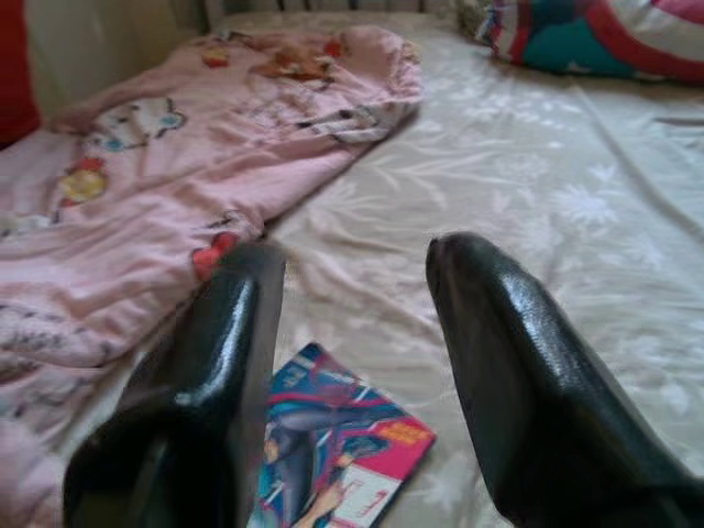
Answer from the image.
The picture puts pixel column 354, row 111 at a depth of 73 centimetres.
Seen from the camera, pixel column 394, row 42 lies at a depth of 93 centimetres.
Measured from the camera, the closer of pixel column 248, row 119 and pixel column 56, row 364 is pixel column 56, row 364.
